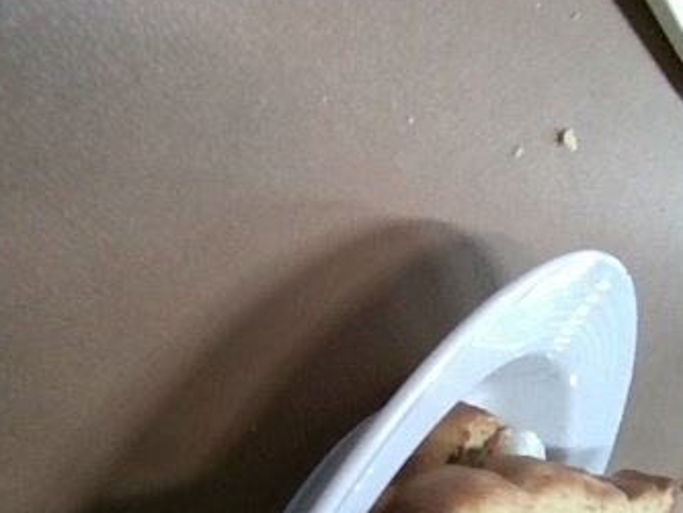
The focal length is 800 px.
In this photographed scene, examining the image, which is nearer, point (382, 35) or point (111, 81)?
point (111, 81)

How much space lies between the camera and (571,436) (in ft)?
0.872

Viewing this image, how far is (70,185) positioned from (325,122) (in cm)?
5.7

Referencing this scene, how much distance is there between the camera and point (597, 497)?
0.670 feet

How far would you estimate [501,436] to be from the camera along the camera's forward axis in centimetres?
22.2

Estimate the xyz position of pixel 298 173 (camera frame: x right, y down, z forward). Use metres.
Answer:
(-0.008, -0.016, 0.155)

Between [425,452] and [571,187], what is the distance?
11.8cm

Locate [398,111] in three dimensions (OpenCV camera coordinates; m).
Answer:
(0.012, -0.031, 0.175)

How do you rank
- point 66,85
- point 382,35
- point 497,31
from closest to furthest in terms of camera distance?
1. point 66,85
2. point 382,35
3. point 497,31

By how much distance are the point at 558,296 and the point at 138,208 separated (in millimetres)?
110

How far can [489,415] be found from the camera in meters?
0.222

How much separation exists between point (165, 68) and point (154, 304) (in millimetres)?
39

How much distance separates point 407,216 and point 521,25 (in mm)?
58

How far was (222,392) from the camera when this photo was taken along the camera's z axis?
15.7cm

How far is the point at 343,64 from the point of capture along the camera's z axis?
0.155 m

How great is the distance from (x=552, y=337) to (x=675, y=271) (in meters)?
0.258

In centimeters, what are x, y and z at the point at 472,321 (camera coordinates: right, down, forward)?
(2.6, 1.3, 15.7)

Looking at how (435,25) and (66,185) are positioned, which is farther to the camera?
(435,25)

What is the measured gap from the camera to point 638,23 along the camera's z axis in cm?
26.8

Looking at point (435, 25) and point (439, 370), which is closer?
point (439, 370)

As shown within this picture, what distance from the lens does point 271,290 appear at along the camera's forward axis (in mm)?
160

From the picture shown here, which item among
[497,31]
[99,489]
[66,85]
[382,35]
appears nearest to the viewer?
[66,85]

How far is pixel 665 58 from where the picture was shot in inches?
11.86
